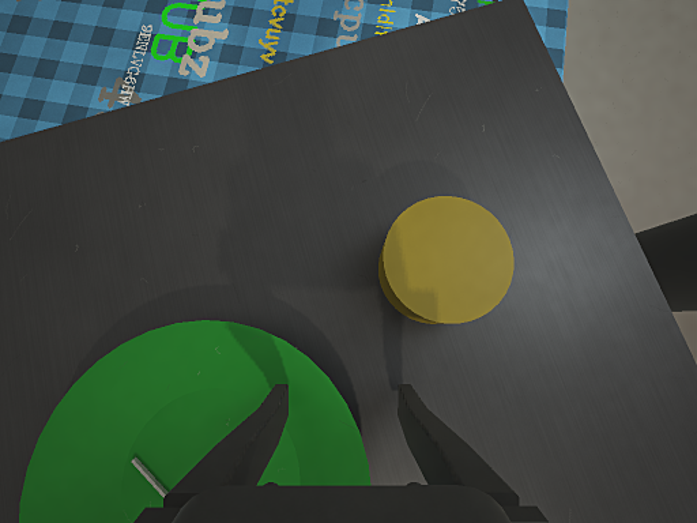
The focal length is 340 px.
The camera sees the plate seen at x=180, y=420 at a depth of eighteen centimetres.
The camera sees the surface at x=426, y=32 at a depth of twenty-two centimetres.
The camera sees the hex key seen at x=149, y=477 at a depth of seventeen centimetres.
